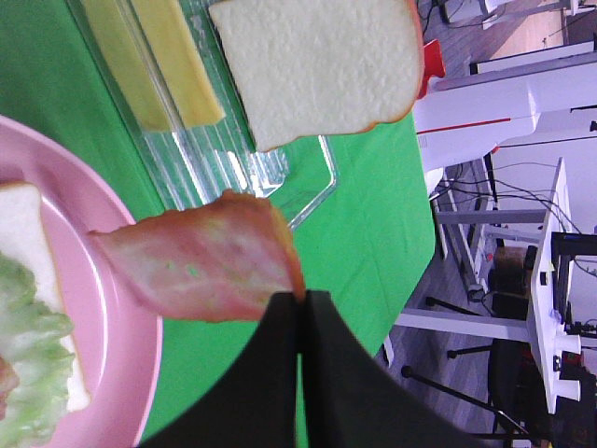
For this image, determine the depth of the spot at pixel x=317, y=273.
42 cm
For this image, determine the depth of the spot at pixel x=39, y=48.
23 cm
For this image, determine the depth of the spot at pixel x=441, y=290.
276 cm
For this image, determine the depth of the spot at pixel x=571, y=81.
160 cm
